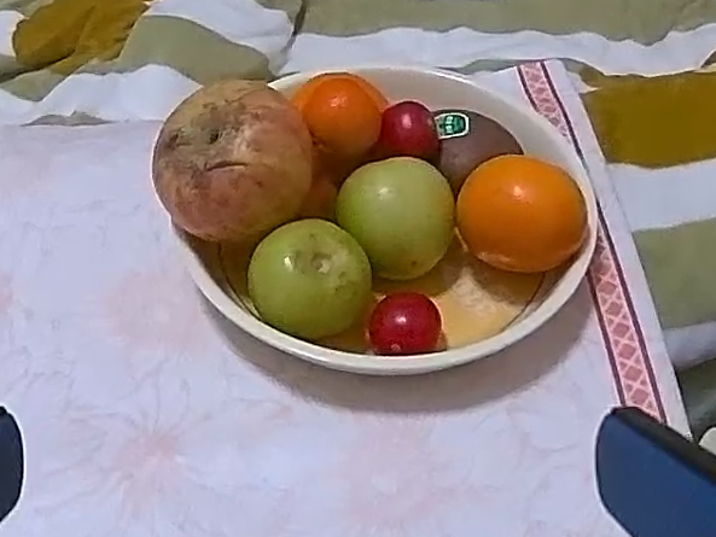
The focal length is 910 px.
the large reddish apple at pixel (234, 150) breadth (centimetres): 7
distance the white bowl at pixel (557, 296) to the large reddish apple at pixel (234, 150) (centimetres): 15
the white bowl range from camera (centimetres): 37
